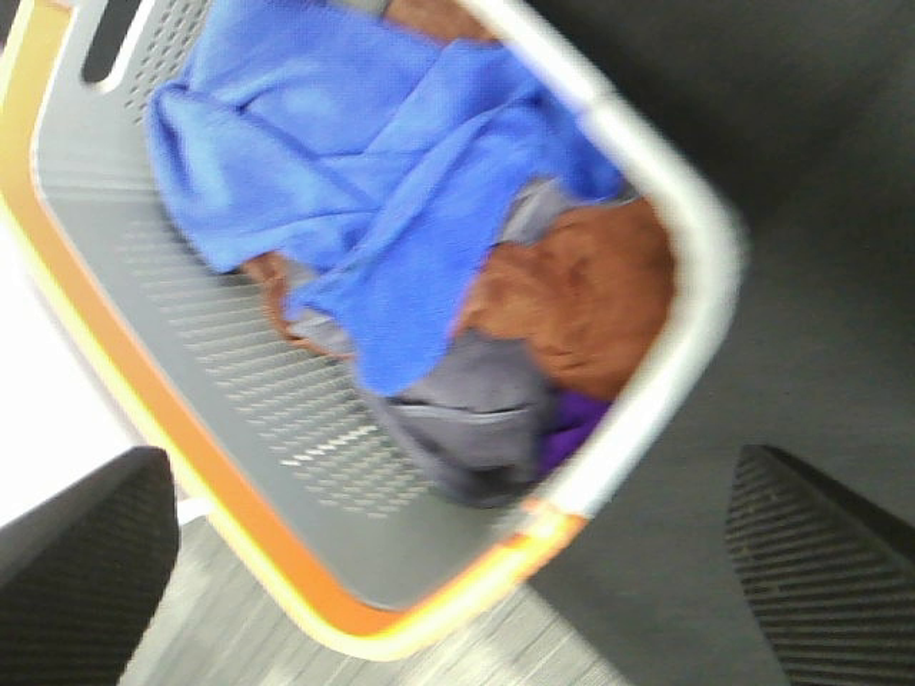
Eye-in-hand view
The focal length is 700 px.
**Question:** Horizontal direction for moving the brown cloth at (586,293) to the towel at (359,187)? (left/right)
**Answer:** left

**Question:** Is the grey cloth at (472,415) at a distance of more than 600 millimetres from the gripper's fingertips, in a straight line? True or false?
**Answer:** False

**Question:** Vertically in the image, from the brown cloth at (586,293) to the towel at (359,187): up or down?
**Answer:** up

